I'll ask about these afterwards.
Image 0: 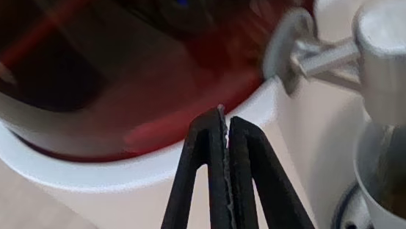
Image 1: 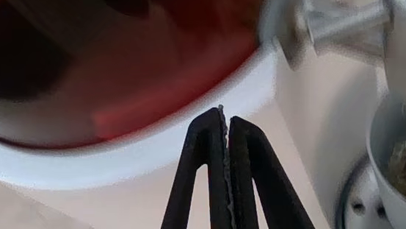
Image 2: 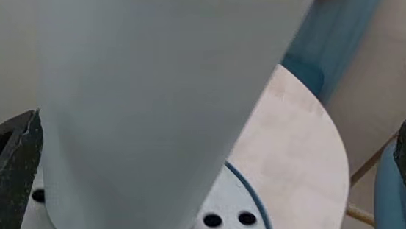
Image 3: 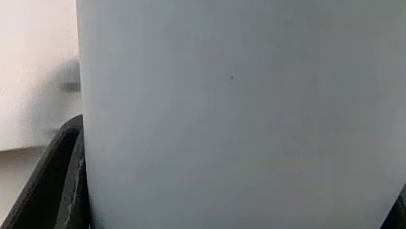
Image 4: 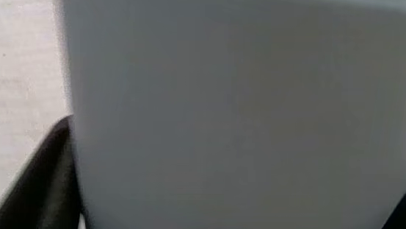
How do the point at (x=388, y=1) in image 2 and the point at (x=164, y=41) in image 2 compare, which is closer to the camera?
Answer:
The point at (x=164, y=41) in image 2
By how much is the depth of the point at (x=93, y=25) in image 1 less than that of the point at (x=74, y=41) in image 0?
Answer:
3.0 centimetres
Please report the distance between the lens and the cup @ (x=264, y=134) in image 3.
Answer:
6.4 centimetres
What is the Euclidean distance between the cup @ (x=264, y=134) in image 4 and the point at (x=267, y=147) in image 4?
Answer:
0.2 centimetres
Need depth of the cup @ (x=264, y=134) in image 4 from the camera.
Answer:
6.2 centimetres
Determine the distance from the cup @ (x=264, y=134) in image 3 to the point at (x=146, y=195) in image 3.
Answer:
2.4 centimetres
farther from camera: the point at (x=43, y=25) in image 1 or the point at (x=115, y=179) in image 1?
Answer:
The point at (x=115, y=179) in image 1
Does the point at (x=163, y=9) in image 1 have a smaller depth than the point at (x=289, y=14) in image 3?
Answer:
No
